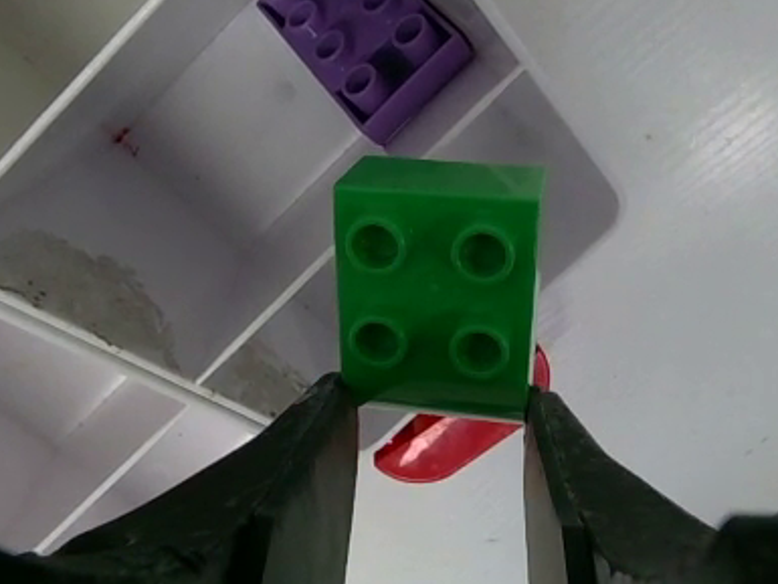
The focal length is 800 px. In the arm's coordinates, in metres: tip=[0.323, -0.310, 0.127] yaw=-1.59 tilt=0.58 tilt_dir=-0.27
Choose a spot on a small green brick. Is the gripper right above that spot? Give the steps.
Small green brick: at (435, 235)
Where the gripper would land: (440, 400)
Error right in the image ≈ -0.003 m
Error up in the image ≈ 0.036 m
Image right, in the arm's axes = (cos(yaw), sin(yaw)) = (cos(-1.59), sin(-1.59)) = (-0.019, -1.000)
Image up, in the arm's axes = (-sin(yaw), cos(yaw)) = (1.000, -0.019)
Move = error right × image right + error up × image up = -0.003 × (-0.019, -1.000) + 0.036 × (1.000, -0.019) = (0.036, 0.002) m
New position = tip + move = (0.323, -0.310) + (0.036, 0.002) = (0.359, -0.308) m
Distance to move = √(0.036² + 0.002²) = 0.036 m
Lined up (within 0.02 m)? 0.036 ≥ 0.02, so no
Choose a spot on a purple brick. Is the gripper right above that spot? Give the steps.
Purple brick: at (362, 31)
Where the gripper would land: (440, 400)
Error right in the image ≈ -0.010 m
Error up in the image ≈ 0.067 m
Image right, in the arm's axes = (cos(yaw), sin(yaw)) = (cos(-1.59), sin(-1.59)) = (-0.019, -1.000)
Image up, in the arm's axes = (-sin(yaw), cos(yaw)) = (1.000, -0.019)
Move = error right × image right + error up × image up = -0.010 × (-0.019, -1.000) + 0.067 × (1.000, -0.019) = (0.067, 0.009) m
New position = tip + move = (0.323, -0.310) + (0.067, 0.009) = (0.390, -0.301) m
Distance to move = √(0.067² + 0.009²) = 0.068 m
Lined up (within 0.02 m)? 0.068 ≥ 0.02, so no
